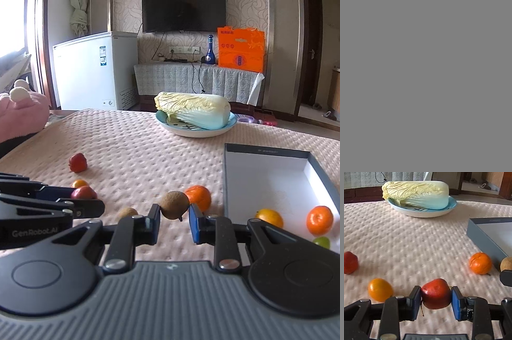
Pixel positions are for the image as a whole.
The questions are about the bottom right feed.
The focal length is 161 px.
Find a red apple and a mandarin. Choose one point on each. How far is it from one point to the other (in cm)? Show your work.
Red apple: at (436, 293), depth ~ 13.8 cm
Mandarin: at (480, 263), depth ~ 26.0 cm
Offset across the image ~ 7.6 cm
Depth offset = 26.0 - 13.8 = 12.2 cm
Total distance = sqrt(offset across the image**2 + depth offset**2) = sqrt(7.6**2 + 12.2**2) = 14.4 cm
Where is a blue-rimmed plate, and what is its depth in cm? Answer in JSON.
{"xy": [424, 212], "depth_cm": 39.7}
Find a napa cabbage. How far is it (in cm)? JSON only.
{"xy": [416, 194], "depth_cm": 42.1}
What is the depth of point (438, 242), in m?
0.339
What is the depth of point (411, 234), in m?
0.353
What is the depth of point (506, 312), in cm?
8.2
